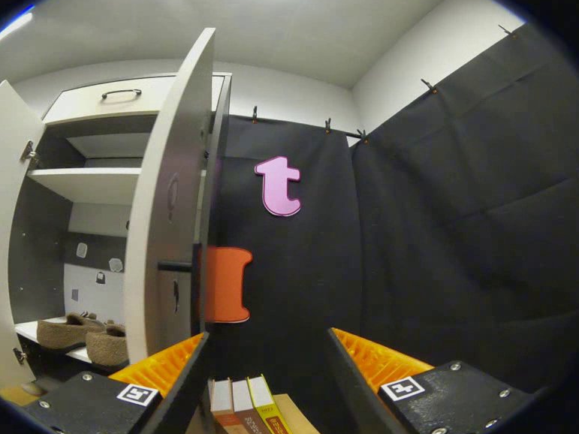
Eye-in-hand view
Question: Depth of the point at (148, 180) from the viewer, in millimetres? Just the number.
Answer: 153

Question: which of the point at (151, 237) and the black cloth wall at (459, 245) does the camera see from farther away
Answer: black cloth wall at (459, 245)

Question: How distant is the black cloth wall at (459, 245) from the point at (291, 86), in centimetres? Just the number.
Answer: 187

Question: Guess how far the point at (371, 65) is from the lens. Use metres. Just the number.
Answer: 1.75

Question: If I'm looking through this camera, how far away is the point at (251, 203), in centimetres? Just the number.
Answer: 87

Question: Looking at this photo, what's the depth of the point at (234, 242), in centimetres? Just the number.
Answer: 81

